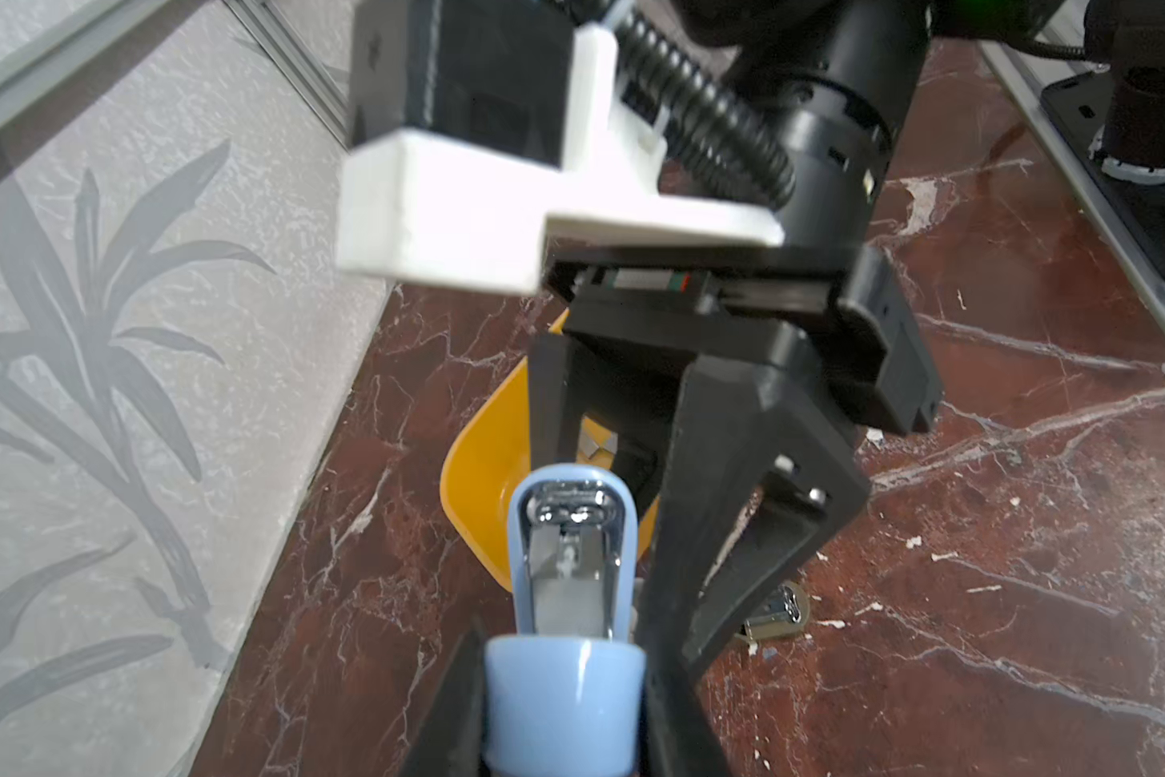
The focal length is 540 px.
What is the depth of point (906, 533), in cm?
31.1
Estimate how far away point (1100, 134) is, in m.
0.37
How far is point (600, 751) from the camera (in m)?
0.07
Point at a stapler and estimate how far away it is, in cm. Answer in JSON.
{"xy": [569, 698], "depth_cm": 7.5}
